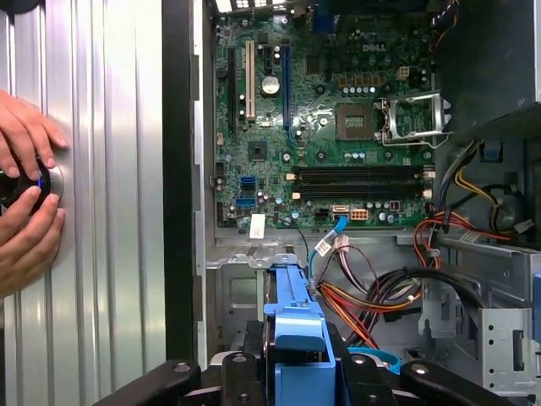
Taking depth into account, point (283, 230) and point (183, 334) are 0.185 m apart.
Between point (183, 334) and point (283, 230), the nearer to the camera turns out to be point (183, 334).
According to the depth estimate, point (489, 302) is 0.273 m from the camera.
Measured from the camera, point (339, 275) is 0.386 m away.
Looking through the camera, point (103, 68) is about 0.405 m away.
